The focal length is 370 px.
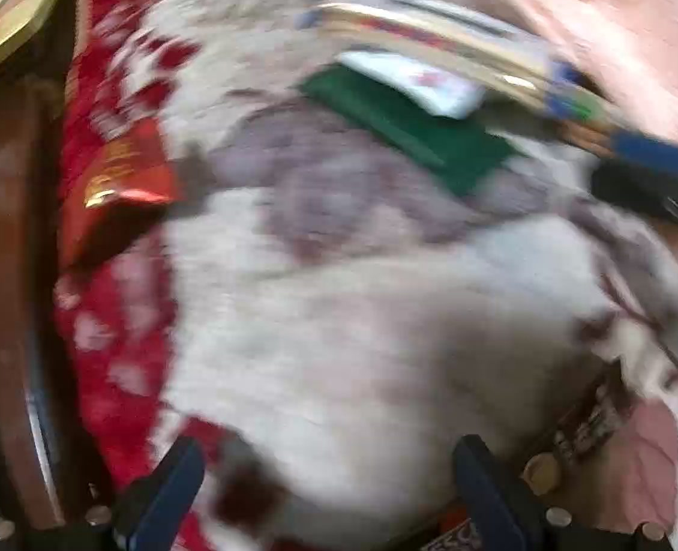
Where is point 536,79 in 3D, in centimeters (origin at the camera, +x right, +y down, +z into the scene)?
(7.8, -8.3, 11.8)

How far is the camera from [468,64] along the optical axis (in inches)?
5.08

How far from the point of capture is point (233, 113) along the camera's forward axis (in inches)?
6.30

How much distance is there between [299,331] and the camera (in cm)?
12.7

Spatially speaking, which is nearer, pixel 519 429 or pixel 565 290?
pixel 519 429

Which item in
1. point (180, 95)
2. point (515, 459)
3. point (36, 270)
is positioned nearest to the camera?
point (515, 459)

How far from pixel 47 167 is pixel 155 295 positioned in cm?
13.6

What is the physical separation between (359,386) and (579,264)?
0.114 meters

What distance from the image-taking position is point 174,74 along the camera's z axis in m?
0.172

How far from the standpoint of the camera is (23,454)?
9.9cm

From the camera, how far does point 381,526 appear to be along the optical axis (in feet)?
0.342

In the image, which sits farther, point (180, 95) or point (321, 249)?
point (180, 95)

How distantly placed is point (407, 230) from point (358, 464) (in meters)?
0.084

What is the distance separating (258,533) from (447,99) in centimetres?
18.1

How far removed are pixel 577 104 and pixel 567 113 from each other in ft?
0.156

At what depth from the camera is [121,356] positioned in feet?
0.414

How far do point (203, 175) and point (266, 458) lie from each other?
117 millimetres

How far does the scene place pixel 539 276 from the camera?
0.137 metres

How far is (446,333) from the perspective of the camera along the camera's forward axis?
127 millimetres

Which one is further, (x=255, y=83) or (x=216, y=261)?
(x=255, y=83)

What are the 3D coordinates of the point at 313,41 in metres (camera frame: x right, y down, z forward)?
(-0.013, -0.137, 0.181)

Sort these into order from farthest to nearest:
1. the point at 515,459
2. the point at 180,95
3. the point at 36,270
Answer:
the point at 180,95 → the point at 36,270 → the point at 515,459

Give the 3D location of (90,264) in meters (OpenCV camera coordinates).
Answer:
(-0.104, -0.009, 0.130)
